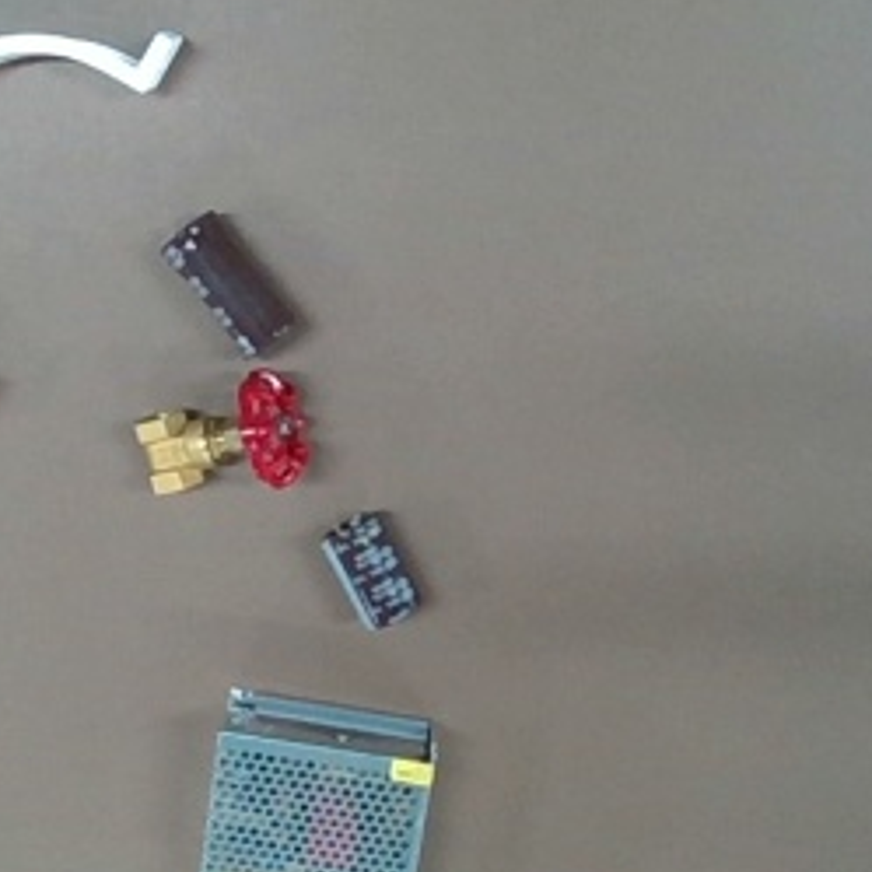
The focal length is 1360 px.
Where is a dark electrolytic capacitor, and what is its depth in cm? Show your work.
Position in the image: (204, 250)
Opposite edges: (187, 228), (279, 342)
Size in the image = sqrt((279 - 187)**2 + (342 - 228)**2) = 146 px
Real size ~ 6.3 cm
Depth = focal length * real size / size in the image = 1360 * 6.3 / 146 = 58.7 cm
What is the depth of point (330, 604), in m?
0.640
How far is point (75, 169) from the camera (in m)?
0.607
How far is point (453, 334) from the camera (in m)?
0.609
